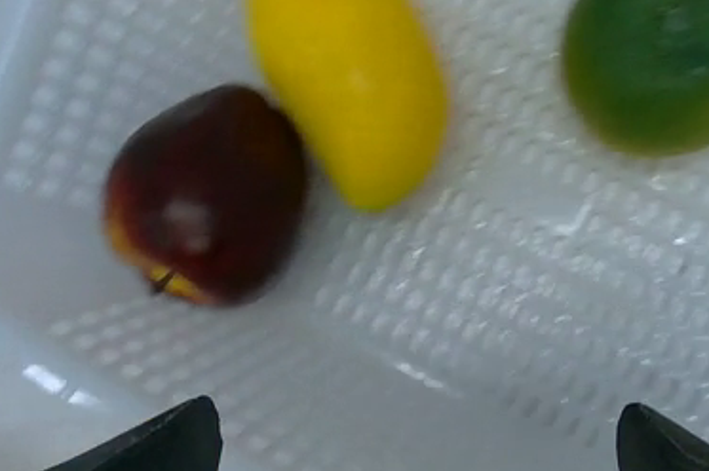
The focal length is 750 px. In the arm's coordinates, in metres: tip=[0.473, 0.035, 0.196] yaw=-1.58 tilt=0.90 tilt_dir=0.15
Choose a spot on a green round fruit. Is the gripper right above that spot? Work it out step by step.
Green round fruit: at (668, 52)
Going straight down, the gripper lands at: (516, 375)
Gap right in the picture ~ 0.057 m
Gap up in the picture ~ 0.111 m
Picture right, in the arm's axes = (cos(yaw), sin(yaw)) = (cos(-1.58), sin(-1.58)) = (-0.009, -1.000)
Picture up, in the arm's axes = (-sin(yaw), cos(yaw)) = (1.000, -0.009)
Move = gap right * picture right + gap up * picture up = 0.057 * (-0.009, -1.000) + 0.111 * (1.000, -0.009) = (0.110, -0.058) m
Goal = tip + move = (0.473, 0.035) + (0.110, -0.058) = (0.583, -0.023) m
Length of the move = sqrt(0.110**2 + (-0.058)**2) = 0.124 m
Lined up (within 0.02 m)? 0.124 >= 0.02, so no
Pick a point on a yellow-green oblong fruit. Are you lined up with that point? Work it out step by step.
Yellow-green oblong fruit: at (346, 59)
Going straight down, the gripper lands at: (516, 375)
Gap right in the picture ~ -0.054 m
Gap up in the picture ~ 0.116 m
Picture right, in the arm's axes = (cos(yaw), sin(yaw)) = (cos(-1.58), sin(-1.58)) = (-0.009, -1.000)
Picture up, in the arm's axes = (-sin(yaw), cos(yaw)) = (1.000, -0.009)
Move = gap right * picture right + gap up * picture up = -0.054 * (-0.009, -1.000) + 0.116 * (1.000, -0.009) = (0.116, 0.053) m
Goal = tip + move = (0.473, 0.035) + (0.116, 0.053) = (0.589, 0.088) m
Length of the move = sqrt(0.116**2 + 0.053**2) = 0.128 m
Lined up (within 0.02 m)? 0.128 >= 0.02, so no
